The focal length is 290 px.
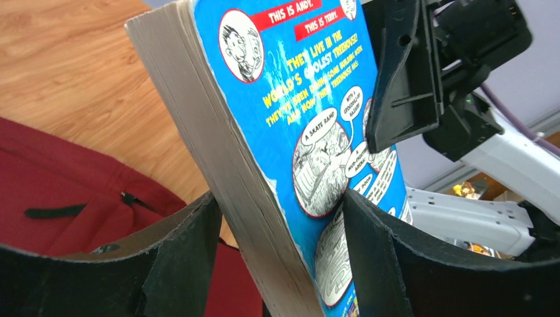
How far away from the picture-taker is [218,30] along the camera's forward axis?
0.288 feet

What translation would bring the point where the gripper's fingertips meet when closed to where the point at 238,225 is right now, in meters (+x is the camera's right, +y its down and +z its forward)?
(-0.018, 0.010, -0.030)

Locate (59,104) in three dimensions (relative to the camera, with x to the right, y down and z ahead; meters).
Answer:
(-0.322, -0.081, 0.401)

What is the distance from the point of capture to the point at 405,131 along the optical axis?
187mm

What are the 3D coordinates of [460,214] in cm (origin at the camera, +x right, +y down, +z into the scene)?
(23.8, 7.3, 38.4)

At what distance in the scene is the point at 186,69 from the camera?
0.089 meters

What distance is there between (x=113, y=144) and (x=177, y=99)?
0.379m

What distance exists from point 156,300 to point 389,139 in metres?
0.147

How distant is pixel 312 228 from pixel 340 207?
2.6 centimetres

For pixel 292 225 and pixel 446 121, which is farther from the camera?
pixel 446 121

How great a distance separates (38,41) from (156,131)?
0.224m

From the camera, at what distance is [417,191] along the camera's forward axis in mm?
418

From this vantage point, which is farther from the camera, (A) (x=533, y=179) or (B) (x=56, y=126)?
(B) (x=56, y=126)

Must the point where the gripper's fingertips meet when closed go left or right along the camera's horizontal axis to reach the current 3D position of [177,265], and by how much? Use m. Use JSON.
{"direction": "left", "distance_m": 0.031}

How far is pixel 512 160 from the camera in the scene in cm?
30.5

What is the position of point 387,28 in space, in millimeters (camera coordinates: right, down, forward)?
(68, -89, 189)

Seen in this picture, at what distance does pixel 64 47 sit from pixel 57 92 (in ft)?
0.332

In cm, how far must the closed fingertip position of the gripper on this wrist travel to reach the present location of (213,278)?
19.3

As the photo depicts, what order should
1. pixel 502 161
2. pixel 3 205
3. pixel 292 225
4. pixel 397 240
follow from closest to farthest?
pixel 397 240 < pixel 292 225 < pixel 3 205 < pixel 502 161

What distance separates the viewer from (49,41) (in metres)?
0.448

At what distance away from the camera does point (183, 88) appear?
0.307 feet

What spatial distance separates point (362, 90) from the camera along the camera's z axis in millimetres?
162

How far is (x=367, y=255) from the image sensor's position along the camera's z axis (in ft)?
0.345

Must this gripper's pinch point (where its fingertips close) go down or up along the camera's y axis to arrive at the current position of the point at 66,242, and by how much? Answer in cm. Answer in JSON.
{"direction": "down", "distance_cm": 5.4}

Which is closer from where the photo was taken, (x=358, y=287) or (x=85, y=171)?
(x=358, y=287)

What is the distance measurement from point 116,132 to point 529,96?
2.488 feet

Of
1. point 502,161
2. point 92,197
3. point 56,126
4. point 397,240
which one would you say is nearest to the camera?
point 397,240
